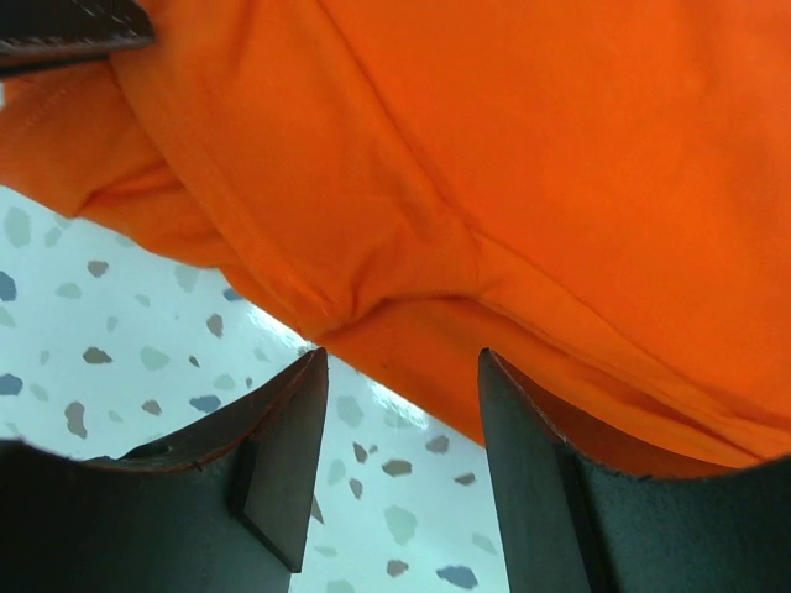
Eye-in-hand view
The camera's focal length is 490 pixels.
If I wanted my jaws lined up with the orange cloth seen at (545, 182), how far would I slide sideways? Report lengths in centimetres. Answer: 6.1 cm right.
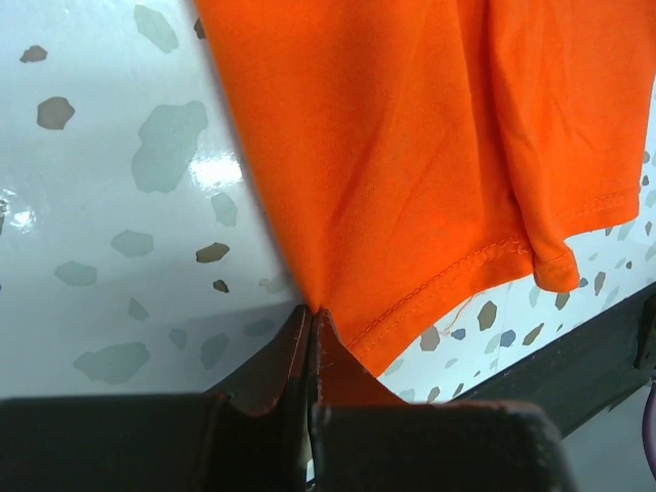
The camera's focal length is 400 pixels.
If I wanted my jaws lined up with the orange fabric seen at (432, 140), how far would I slide sideways? Report lengths in centimetres. Answer: 4.5 cm right.
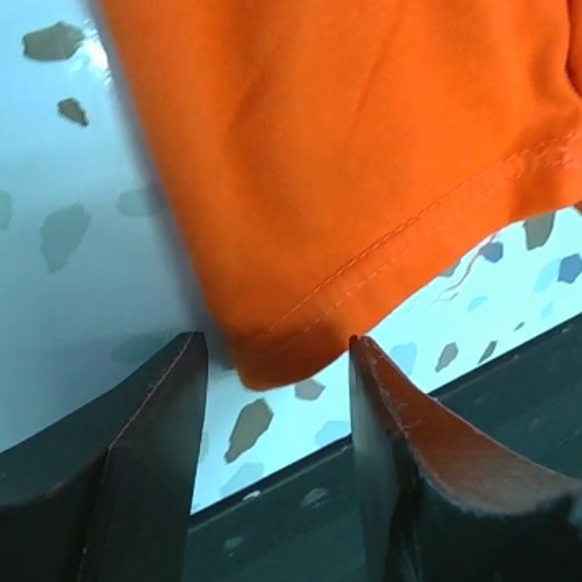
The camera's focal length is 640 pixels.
If I wanted my jaws lined up with the orange cloth seen at (395, 51), how far would I slide sideways? Report lengths in centimetres. Answer: 2.7 cm right.
